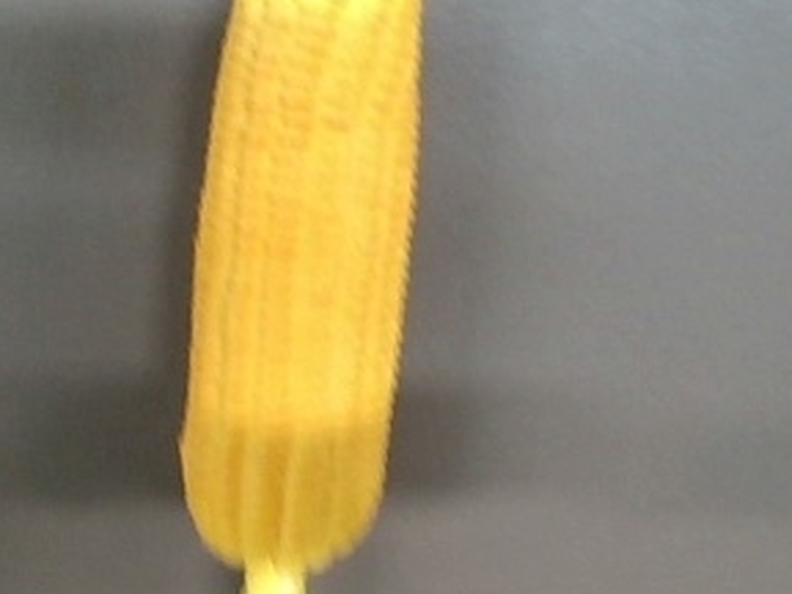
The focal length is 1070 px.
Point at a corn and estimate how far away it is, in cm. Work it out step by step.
Location: (309, 185)
Endpoints: (203, 198), (411, 216)
Size in the image = sqrt((411 - 203)^2 + (216 - 198)^2) = 209 px
True size ≈ 4.6 cm
Distance from the camera = focal length * true size / size in the image = 1070 * 4.6 / 209 = 23.6 cm
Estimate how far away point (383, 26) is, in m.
0.226
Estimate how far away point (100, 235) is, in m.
0.268
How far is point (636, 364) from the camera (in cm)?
28.8
